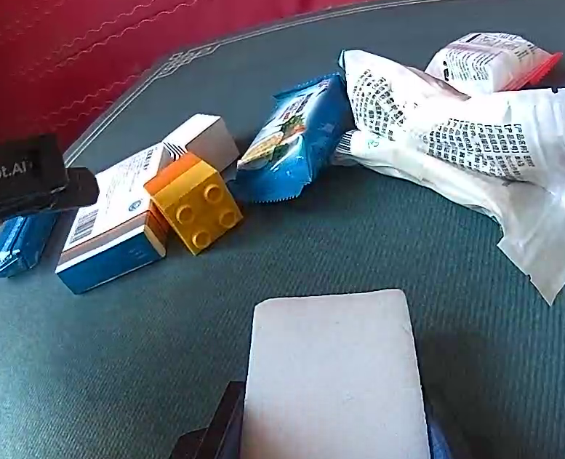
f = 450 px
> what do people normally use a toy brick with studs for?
building things during play
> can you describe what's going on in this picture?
a bunch of small items are spread out on a dark green surface, including wrapped packets, a printed carton and a toy brick. there's something red with wavy stitching behind them. parts of the gripper show at the left and bottom edges.
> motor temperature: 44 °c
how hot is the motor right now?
44 °c
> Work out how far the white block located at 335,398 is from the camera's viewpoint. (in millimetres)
104 mm
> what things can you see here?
a yellow and orange toy brick, a white, blue and orange carton, a small white box, blue packets, and white wrappers with printed text.
